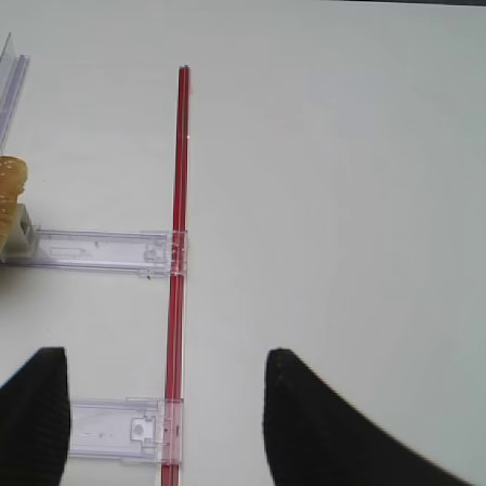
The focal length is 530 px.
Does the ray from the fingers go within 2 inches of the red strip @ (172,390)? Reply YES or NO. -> NO
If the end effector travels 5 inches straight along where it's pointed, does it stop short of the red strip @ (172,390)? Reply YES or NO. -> YES
